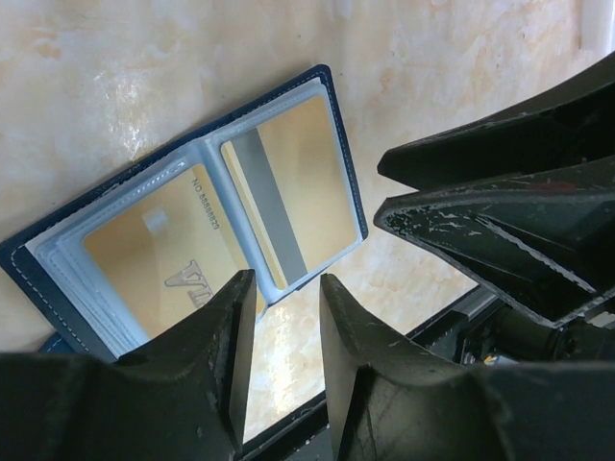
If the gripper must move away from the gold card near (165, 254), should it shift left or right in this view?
Right

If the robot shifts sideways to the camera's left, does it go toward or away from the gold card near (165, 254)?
Toward

